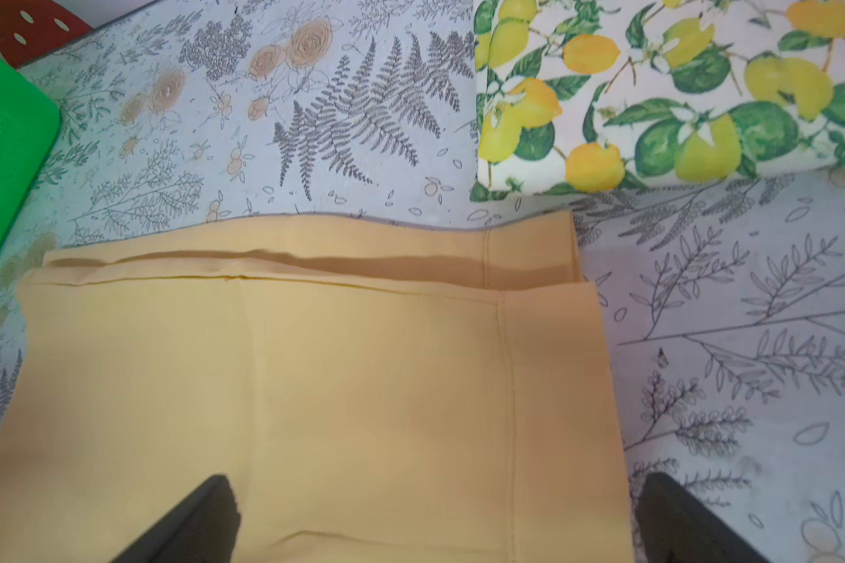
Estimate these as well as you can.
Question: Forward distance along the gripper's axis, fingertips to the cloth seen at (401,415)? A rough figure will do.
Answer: approximately 0.08 metres

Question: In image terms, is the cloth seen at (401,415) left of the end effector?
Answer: yes

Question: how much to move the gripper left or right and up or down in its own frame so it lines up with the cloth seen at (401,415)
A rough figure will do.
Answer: left: 0.02 metres, down: 0.06 metres

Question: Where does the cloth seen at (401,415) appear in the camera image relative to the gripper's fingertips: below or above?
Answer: above

